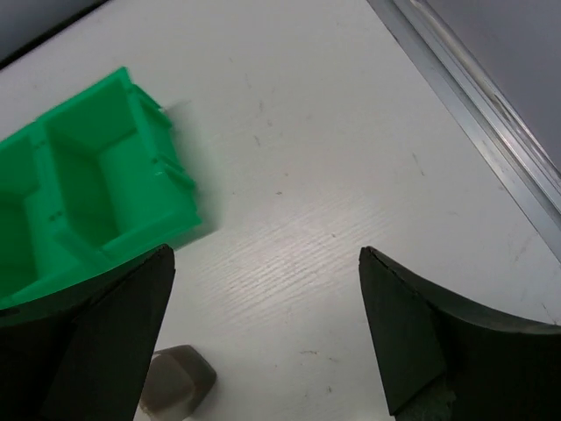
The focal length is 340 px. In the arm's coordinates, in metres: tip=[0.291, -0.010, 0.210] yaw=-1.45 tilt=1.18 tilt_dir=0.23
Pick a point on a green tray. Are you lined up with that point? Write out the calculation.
Green tray: pixel (98, 190)
Spot straight below the gripper: (329, 287)
Error right in the image ≈ -0.266 m
Error up in the image ≈ 0.114 m
Image right, in the arm's axes = (cos(yaw), sin(yaw)) = (cos(-1.45), sin(-1.45)) = (0.121, -0.993)
Image up, in the arm's axes = (-sin(yaw), cos(yaw)) = (0.993, 0.121)
Move = error right · image right + error up · image up = -0.266 · (0.121, -0.993) + 0.114 · (0.993, 0.121) = (0.081, 0.278) m
Goal = tip + move = (0.291, -0.010) + (0.081, 0.278) = (0.372, 0.268) m
Length of the move = √(0.081² + 0.278²) = 0.290 m
Lined up (within 0.02 m)? 0.290 ≥ 0.02, so no
